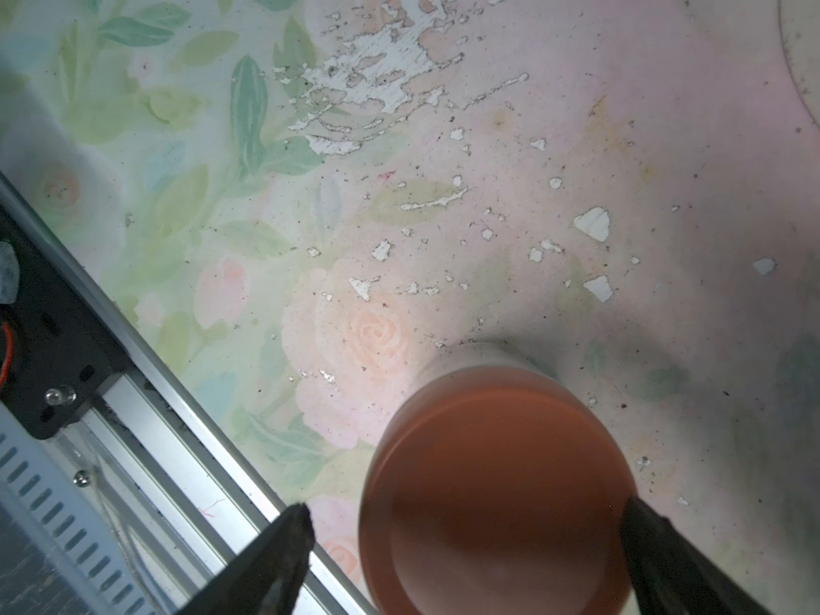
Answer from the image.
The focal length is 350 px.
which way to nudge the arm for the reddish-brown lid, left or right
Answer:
right
